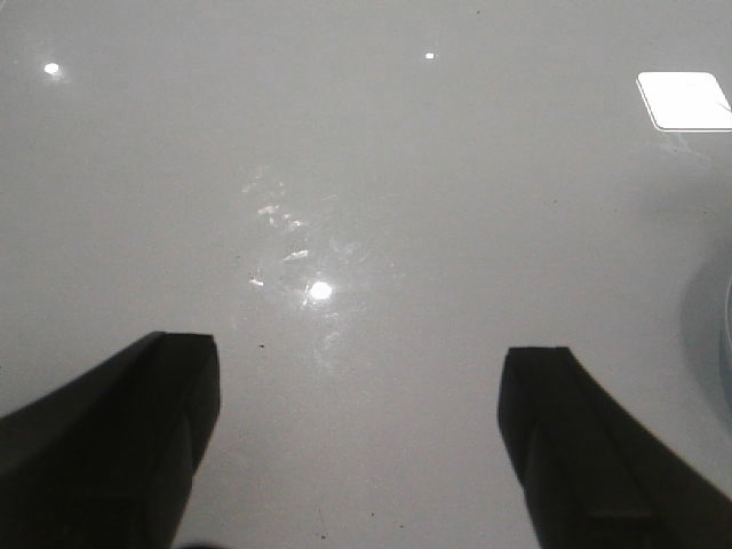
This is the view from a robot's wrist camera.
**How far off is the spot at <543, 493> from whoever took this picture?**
0.085 metres

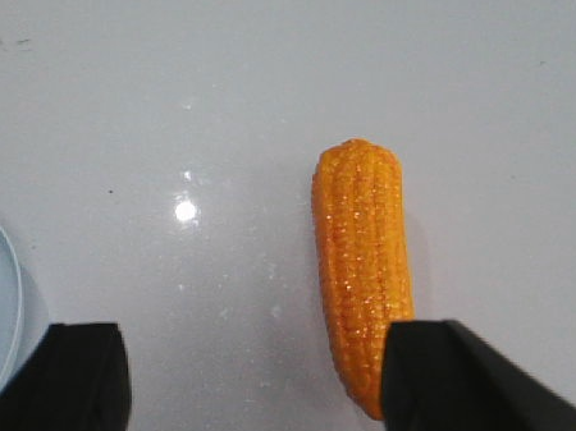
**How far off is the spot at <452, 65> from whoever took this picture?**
0.398 metres

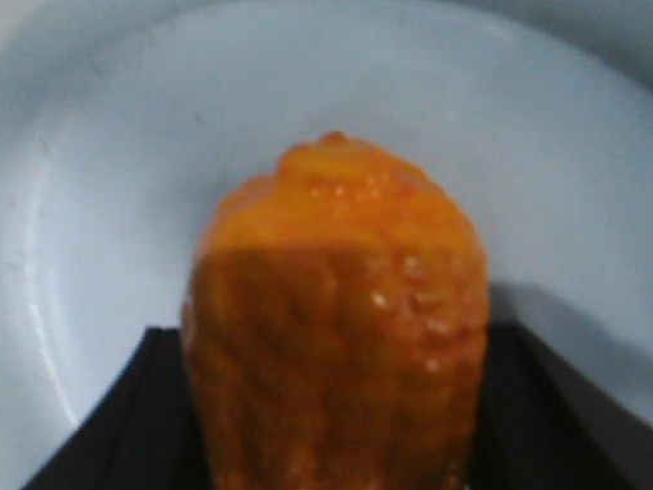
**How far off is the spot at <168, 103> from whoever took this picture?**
0.122 metres

